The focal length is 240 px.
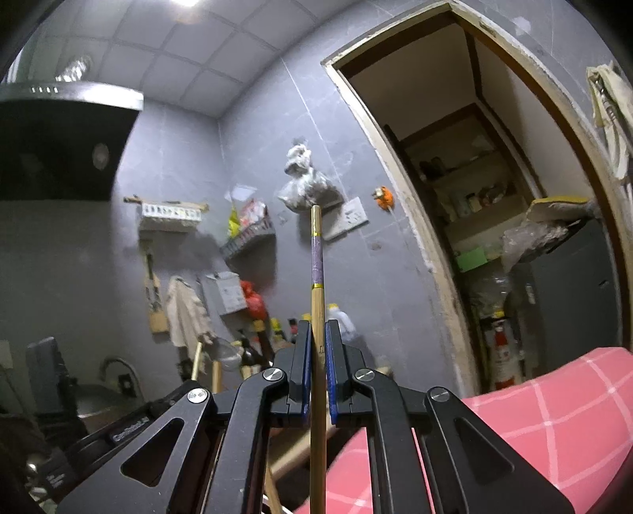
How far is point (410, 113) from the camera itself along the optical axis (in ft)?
5.33

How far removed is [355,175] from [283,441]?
0.79 metres

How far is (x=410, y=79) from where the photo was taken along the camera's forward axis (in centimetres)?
126.3

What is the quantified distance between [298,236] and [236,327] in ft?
1.49

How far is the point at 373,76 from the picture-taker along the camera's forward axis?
1.21m

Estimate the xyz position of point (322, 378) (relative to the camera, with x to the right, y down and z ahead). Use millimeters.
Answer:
(4, 51, 100)

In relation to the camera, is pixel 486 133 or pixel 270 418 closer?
pixel 270 418

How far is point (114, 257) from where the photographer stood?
643 mm

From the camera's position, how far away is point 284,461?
0.32m

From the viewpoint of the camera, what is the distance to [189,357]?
72.3 cm

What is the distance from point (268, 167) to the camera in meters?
1.01

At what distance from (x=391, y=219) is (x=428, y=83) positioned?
1488 mm

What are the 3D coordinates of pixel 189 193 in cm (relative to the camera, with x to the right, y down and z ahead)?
(-58.2, -33.2, 99.8)

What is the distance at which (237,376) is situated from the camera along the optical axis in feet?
2.79

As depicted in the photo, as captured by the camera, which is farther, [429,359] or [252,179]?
[252,179]

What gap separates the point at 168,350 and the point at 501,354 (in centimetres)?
178.6

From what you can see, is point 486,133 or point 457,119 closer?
point 486,133

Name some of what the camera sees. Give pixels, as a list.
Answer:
- darker bamboo chopstick [315,301]
- pink checked cloth [534,435]
